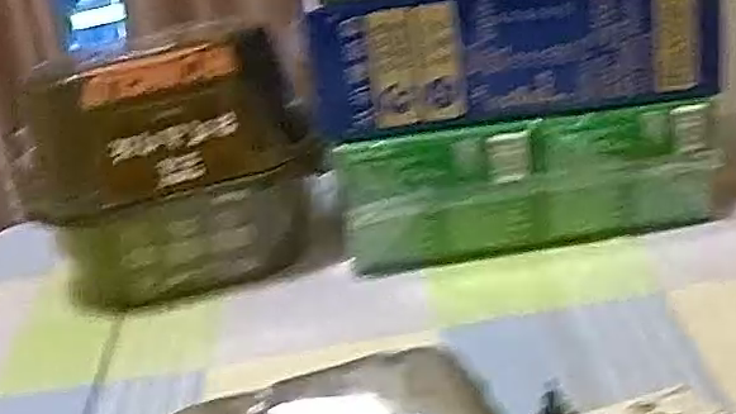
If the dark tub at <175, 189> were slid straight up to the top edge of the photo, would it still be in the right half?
No.
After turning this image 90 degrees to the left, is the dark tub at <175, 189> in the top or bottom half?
Bottom.
